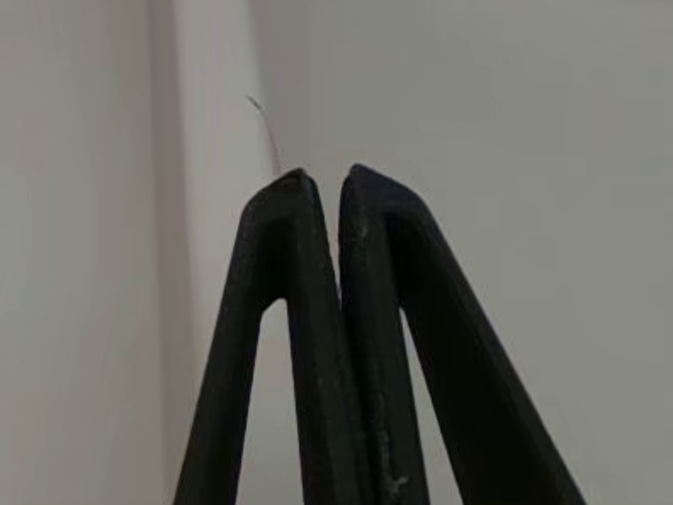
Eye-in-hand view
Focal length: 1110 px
How far is the surface at (45,221) from me, looking through this camera?
[a] 26.9 cm
[b] 56.1 cm
Answer: [a]
At what distance from the camera does the surface at (109,128) appear?
[a] 13.3 cm
[b] 29.2 cm
Answer: [b]
whether the surface at (410,133) is farther from the viewer than the surface at (19,378)
[a] Yes
[b] No
Answer: [a]
Could you estimate how far the surface at (553,160) is from the camera?
[a] 55.3 cm
[b] 25.5 cm
[c] 37.6 cm
[d] 17.3 cm
Answer: [c]
The surface at (658,174) is how far from the camera?
[a] 65.3 cm
[b] 38.2 cm
[c] 13.1 cm
[d] 22.4 cm
Answer: [b]
